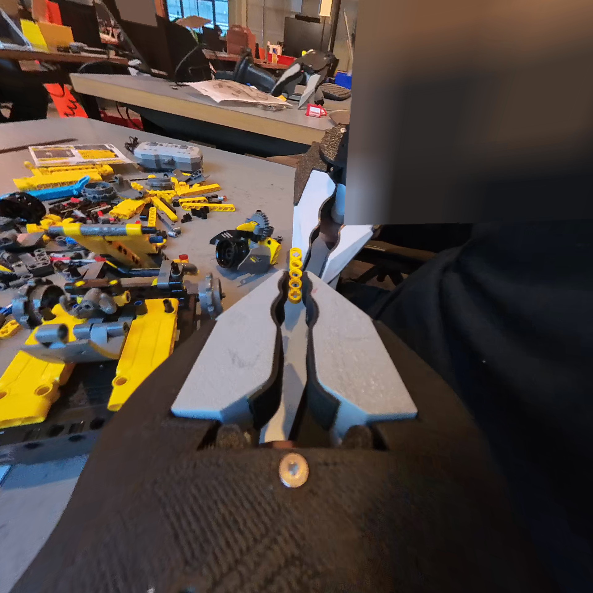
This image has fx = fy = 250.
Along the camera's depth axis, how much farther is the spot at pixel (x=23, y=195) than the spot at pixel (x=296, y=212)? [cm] 6.3
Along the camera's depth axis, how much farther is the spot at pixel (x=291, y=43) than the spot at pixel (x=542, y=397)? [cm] 463.6
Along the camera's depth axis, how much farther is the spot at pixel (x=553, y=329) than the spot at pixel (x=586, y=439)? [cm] 2.6
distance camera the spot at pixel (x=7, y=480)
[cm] 12.2
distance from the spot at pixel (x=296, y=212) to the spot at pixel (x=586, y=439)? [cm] 20.2
